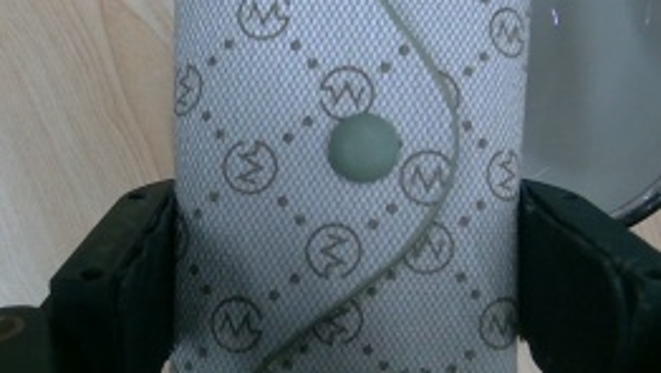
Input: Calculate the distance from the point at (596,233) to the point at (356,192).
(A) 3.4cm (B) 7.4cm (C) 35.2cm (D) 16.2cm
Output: (A) 3.4cm
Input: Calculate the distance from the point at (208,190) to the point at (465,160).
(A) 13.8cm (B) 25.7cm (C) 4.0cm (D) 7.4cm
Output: (C) 4.0cm
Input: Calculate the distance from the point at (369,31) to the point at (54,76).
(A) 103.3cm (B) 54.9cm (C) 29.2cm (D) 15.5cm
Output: (D) 15.5cm
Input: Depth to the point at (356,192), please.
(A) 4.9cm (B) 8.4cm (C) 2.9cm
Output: (B) 8.4cm
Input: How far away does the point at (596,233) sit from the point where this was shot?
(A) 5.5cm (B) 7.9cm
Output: (B) 7.9cm
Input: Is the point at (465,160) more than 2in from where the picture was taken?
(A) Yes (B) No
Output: (A) Yes
